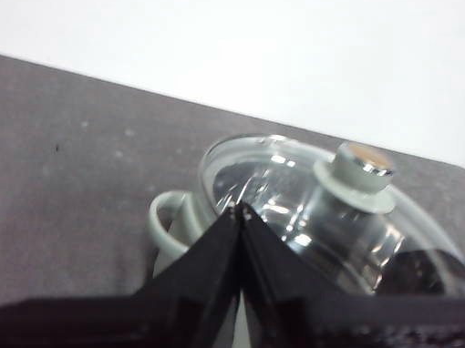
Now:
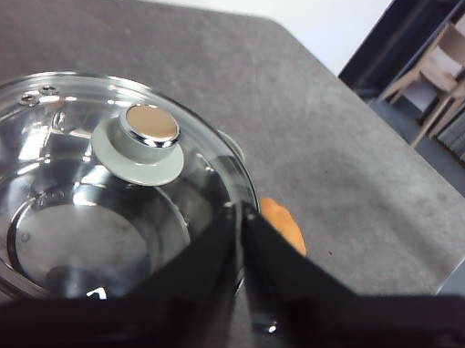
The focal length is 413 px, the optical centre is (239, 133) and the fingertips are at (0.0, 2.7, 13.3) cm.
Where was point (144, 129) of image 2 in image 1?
[364, 157]
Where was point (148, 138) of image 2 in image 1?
[366, 166]
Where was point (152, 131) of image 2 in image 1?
[370, 159]
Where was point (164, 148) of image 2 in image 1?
[379, 177]
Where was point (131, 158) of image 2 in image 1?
[350, 184]
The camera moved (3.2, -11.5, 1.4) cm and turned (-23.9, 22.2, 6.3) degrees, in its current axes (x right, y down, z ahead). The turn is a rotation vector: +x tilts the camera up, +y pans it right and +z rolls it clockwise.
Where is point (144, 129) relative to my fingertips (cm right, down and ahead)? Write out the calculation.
Match in image 1: (364, 157)
Lens distortion: small
With the camera's turn undone = (364, 157) rotated by (23.9, -22.2, -6.3) degrees = (193, -27)
Disparity in y = -27 − 129 = -156 px
Pixels from centre = -27 − 133 = -160 px
Depth = (focal length × move down − pixels from centre × move ahead) / disparity = (413 × (-11.5) − (-160) × 1.4) / (-156) = (-4749.5 − (-224)) / (-156) = -4525.5 / (-156) = 29.0 cm
Right of the camera = (x − centre x) × depth / focal length = (144 − 239) × 29.0 / 413 = -6.7 cm
Down from the camera = (y − centre y) × depth / focal length = (129 − 133) × 29.0 / 413 = -0.3 cm
Offset = (right, down, depth) − fingertips = (-6.7, -0.3, 29.0) − (0.0, 2.7, 13.3) = (-6.7, -3.0, 15.7) cm
Would closing now pinch that exact spot? no
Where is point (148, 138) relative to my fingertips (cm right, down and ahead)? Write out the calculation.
Match in image 1: (366, 166)
Lens distortion: small
With the camera's turn undone = (366, 166) rotated by (23.9, -22.2, -6.3) degrees = (196, -17)
Disparity in y = -17 − 138 = -155 px
Pixels from centre = -17 − 133 = -150 px
Depth = (focal length × move down − pixels from centre × move ahead) / disparity = (413 × (-11.5) − (-150) × 1.4) / (-155) = (-4749.5 − (-210)) / (-155) = -4539.5 / (-155) = 29.3 cm
Right of the camera = (x − centre x) × depth / focal length = (148 − 239) × 29.3 / 413 = -6.5 cm
Down from the camera = (y − centre y) × depth / focal length = (138 − 133) × 29.3 / 413 = 0.4 cm
Offset = (right, down, depth) − fingertips = (-6.5, 0.4, 29.3) − (0.0, 2.7, 13.3) = (-6.5, -2.3, 16.0) cm
Would closing now pinch that exact spot? no
